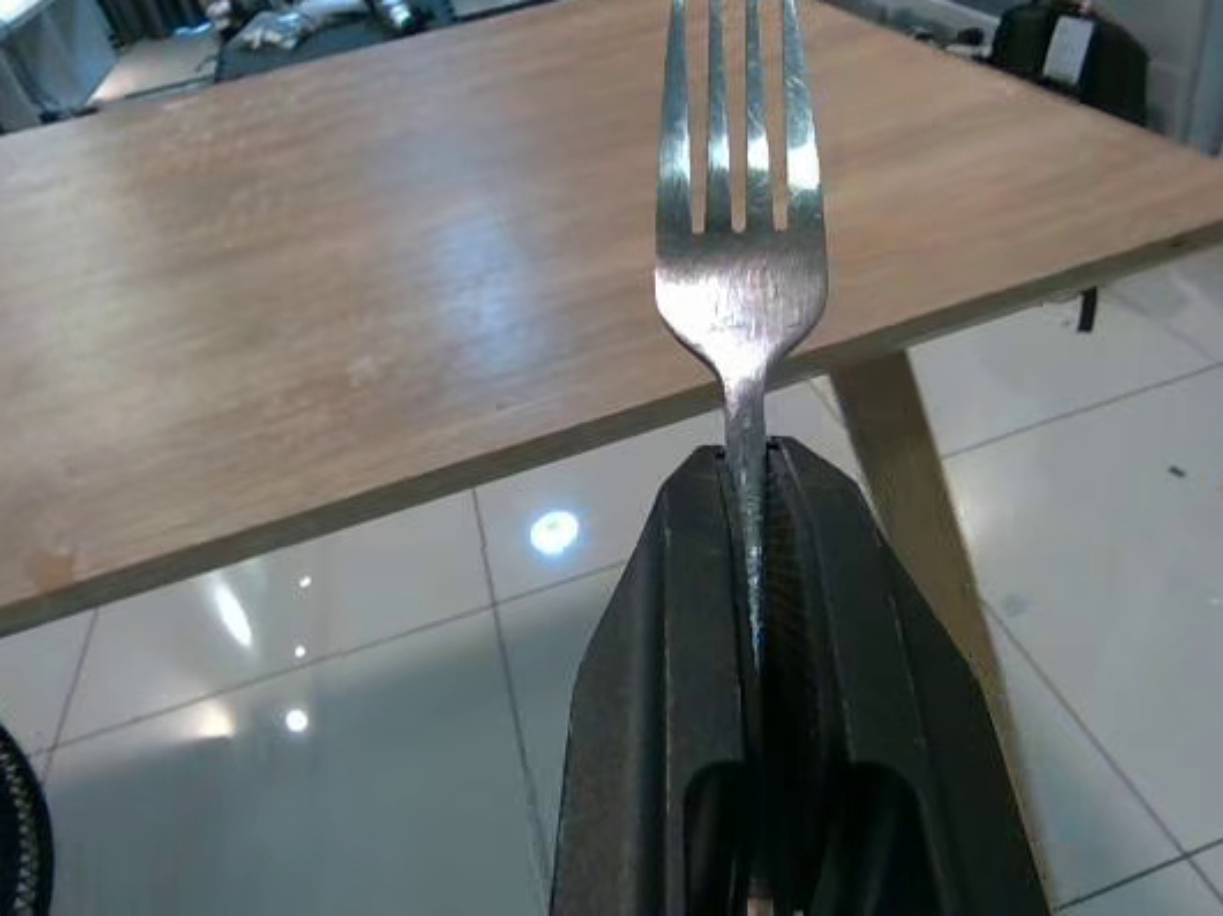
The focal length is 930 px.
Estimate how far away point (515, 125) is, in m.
0.588
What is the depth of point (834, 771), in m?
0.066
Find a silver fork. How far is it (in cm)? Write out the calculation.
Pixel: (741, 294)
Edges: (667, 327), (816, 319)
Size in pixels = √((816 - 667)² + (327 - 319)²) = 149 px
Actual size ≈ 2.0 cm
Distance = focal length × actual size / size in pixels = 930 × 2.0 / 149 = 12.5 cm
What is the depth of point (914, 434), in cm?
49.1
